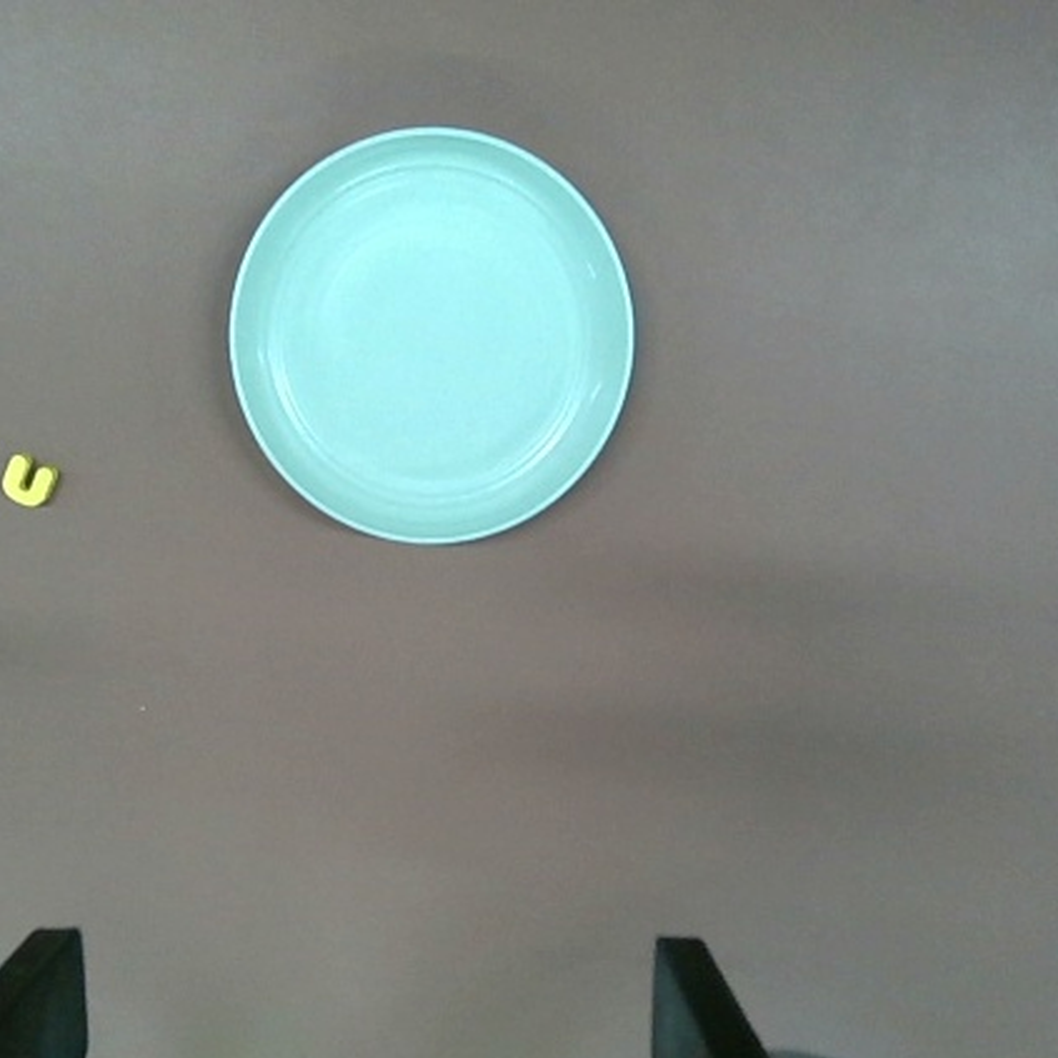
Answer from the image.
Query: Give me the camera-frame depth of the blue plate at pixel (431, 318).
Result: 19.3 inches
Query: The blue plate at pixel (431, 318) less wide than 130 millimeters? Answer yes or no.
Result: no
